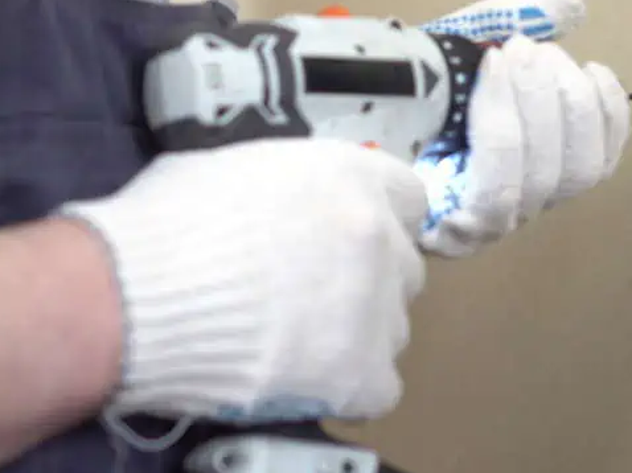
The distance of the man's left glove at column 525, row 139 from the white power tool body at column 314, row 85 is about 11.5 centimetres.
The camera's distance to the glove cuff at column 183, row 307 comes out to 43.5 centimetres.
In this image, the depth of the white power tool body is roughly 52.2 centimetres.
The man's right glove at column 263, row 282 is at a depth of 45.5 centimetres.
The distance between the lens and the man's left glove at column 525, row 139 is 57.9 centimetres.
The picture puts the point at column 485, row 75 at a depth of 57.7 centimetres.
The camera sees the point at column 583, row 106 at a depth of 58.5 centimetres.
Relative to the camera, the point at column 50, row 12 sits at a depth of 46.7 centimetres.
